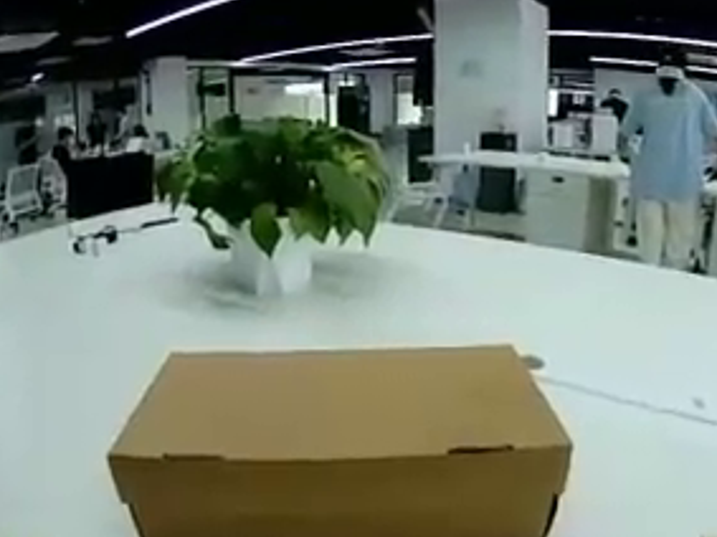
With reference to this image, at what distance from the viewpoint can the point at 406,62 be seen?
585.7 centimetres

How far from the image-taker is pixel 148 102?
19.308 ft

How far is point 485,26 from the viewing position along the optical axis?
523.3cm

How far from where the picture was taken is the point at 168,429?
0.328 metres

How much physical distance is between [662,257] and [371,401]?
8.104ft

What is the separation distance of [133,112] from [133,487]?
6773mm

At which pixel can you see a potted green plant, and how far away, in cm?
(279, 191), 79.1 cm

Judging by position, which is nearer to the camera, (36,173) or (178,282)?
(178,282)

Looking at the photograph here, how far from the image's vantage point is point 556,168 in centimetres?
304.2

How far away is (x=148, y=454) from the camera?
299 mm

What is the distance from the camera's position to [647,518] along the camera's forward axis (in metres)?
0.337

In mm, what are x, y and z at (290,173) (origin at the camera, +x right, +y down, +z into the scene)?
(-102, -143, 790)

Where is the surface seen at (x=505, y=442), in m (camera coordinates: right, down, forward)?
(0.089, 0.104, 0.304)

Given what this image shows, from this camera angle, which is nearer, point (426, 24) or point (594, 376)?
point (594, 376)

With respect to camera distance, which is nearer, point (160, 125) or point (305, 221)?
point (305, 221)

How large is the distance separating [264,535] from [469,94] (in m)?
5.719

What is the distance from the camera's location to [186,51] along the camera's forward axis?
6034mm

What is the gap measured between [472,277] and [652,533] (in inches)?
25.20
